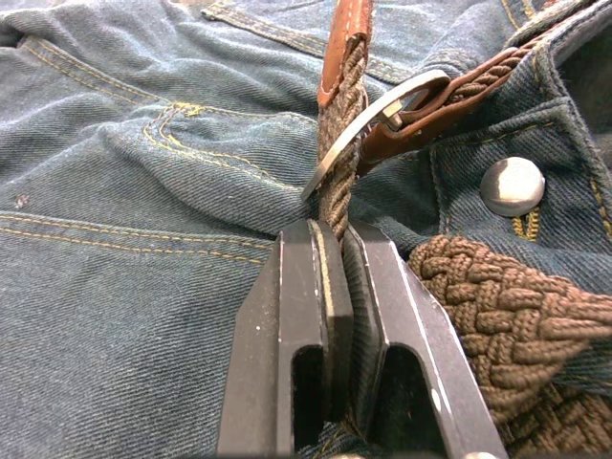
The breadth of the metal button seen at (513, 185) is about 1.5 cm.
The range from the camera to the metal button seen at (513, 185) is 9.6 cm.
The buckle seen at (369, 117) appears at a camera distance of 8.7 cm.
